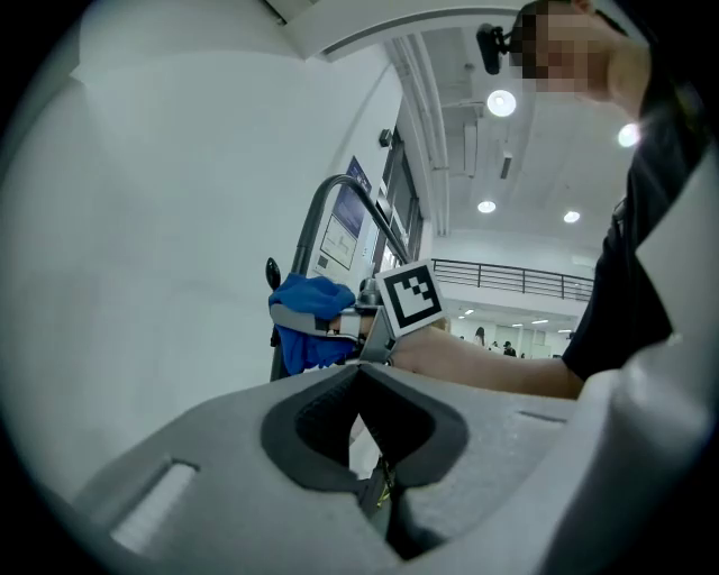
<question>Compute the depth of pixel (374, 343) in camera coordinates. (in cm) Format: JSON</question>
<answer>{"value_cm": 15.7}</answer>
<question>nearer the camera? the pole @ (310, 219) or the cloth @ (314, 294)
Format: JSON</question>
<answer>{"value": "cloth"}</answer>
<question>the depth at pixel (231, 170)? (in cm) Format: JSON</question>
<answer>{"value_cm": 40.3}</answer>
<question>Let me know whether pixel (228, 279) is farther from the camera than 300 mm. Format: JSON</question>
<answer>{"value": true}</answer>
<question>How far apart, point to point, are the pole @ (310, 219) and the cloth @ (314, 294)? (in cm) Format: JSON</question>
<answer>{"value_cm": 14.3}</answer>
